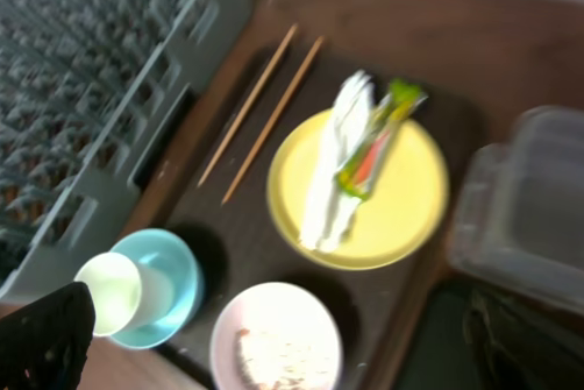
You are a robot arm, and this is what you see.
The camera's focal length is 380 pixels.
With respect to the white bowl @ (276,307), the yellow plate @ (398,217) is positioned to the right in the frame.
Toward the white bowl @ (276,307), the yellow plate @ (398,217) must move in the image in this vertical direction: down.
